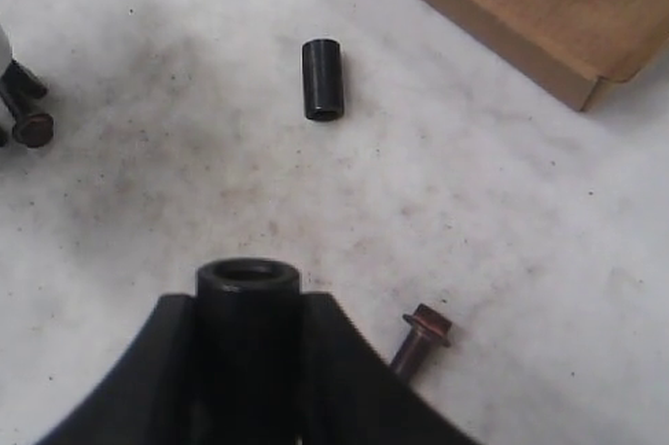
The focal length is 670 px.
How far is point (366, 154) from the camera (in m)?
0.297
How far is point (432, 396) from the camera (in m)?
0.266
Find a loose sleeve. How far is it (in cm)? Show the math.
Pixel: (326, 80)
Edges: (321, 38), (324, 121)
Size in the image = sqrt((324 - 321)^2 + (121 - 38)^2) = 83 px
True size: about 3.7 cm
Distance from the camera = focal length * true size / size in the image = 670 * 3.7 / 83 = 29.9 cm
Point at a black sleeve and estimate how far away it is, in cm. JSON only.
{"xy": [247, 383], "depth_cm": 10.6}
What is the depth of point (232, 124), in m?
0.316
